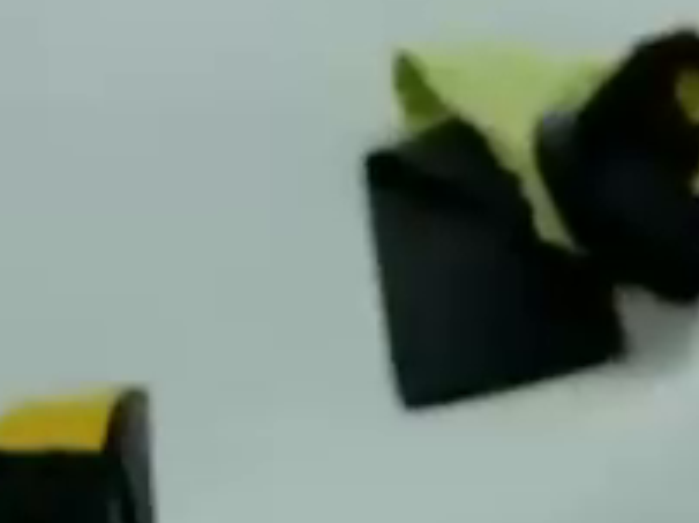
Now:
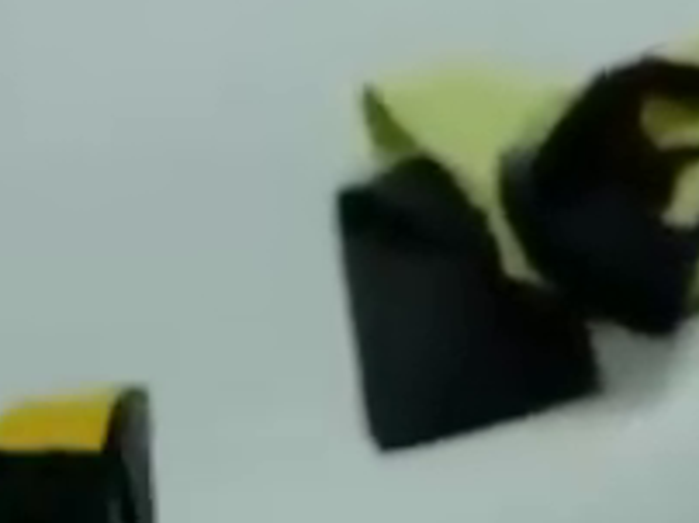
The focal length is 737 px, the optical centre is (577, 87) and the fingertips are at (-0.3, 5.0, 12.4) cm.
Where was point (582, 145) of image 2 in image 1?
[619, 114]
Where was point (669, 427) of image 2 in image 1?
[690, 397]
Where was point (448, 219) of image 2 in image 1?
[480, 182]
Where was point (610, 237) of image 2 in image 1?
[641, 204]
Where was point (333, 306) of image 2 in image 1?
[360, 265]
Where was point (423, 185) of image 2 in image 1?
[455, 149]
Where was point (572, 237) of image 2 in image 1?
[605, 202]
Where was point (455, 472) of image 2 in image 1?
[477, 434]
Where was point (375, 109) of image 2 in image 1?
[408, 74]
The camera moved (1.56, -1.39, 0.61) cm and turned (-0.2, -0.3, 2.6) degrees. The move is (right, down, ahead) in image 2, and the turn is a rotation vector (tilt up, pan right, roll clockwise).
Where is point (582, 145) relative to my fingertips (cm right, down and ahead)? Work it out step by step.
Same point in image 1: (619, 114)
Lens distortion: small
Corrected for the turn = (619, 114) rotated by (0.2, 0.3, -2.6) degrees = (624, 109)
Disparity in x = 624 - 582 = 42 px
Pixels from centre = 624 - 577 = 47 px
Depth = (focal length × move right - pixels from centre × move ahead) / disparity = (737 × 1.56 - 47 × 0.61) / 42 = (1149.72 - 28.67) / 42 = 1121.05 / 42 = 26.7 cm
Right of the camera = (x - centre x) × depth / focal length = (582 - 577) × 26.7 / 737 = 0.2 cm
Down from the camera = (y - centre y) × depth / focal length = (145 - 87) × 26.7 / 737 = 2.1 cm
From the fingertips = (right, down, depth) - fingertips = (0.2, 2.1, 26.7) - (-0.3, 5.0, 12.4) = (0.5, -2.9, 14.3) cm
Between the fingers? no
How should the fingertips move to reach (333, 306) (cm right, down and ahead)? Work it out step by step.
Same point in image 1: (360, 265)
Lens distortion: too large to triangulate
Depth ≈ 29.2 cm
Right of the camera ≈ -10.4 cm
Down from the camera ≈ 9.3 cm
From the fingertips = (right, down, depth) - fingertips = (-10.4, 9.3, 29.2) - (-0.3, 5.0, 12.4) = (-10.1, 4.3, 16.8) cm
Between the fingers? no
